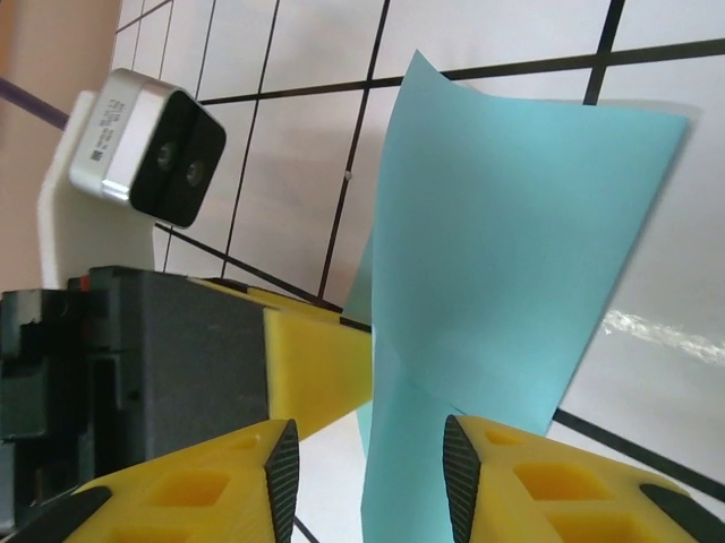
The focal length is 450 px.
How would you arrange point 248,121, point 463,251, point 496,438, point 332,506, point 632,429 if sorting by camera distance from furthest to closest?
1. point 248,121
2. point 332,506
3. point 463,251
4. point 632,429
5. point 496,438

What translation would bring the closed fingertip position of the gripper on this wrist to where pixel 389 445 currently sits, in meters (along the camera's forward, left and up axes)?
(0.072, -0.008, -0.028)

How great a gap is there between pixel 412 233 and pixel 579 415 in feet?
0.274

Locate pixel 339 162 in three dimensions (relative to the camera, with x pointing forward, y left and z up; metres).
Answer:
(0.207, 0.011, 0.053)

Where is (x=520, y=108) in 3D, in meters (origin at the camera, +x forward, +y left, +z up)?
(0.143, -0.051, 0.054)

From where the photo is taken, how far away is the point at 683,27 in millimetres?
112

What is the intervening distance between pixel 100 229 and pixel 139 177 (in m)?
0.029

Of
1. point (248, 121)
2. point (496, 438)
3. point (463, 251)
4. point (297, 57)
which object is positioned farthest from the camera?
point (248, 121)

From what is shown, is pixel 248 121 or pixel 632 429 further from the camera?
pixel 248 121

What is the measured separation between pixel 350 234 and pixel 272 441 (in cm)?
12.8

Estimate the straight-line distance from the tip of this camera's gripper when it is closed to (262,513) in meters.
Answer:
0.031

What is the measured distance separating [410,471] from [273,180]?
165 millimetres

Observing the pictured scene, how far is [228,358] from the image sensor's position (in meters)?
0.110

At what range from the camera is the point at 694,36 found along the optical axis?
0.110 metres

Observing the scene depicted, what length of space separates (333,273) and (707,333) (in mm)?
137

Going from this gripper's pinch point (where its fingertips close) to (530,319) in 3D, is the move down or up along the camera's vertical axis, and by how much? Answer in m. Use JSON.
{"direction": "up", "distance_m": 0.021}

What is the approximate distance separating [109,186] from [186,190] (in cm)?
3.0

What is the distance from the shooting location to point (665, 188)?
112 millimetres

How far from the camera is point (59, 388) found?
112mm

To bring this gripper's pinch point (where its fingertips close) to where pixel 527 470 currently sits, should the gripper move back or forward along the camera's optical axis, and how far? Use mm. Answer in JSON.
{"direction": "back", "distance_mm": 24}

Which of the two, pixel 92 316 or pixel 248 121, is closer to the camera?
pixel 92 316

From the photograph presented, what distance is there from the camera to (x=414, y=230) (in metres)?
0.170

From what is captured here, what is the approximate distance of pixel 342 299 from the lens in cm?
19.7

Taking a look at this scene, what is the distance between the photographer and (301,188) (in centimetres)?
22.7

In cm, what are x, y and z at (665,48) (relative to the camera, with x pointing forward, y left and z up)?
(11.4, -7.8, 5.9)

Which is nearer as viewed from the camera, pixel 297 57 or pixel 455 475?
pixel 455 475

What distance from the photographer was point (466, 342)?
5.89 inches
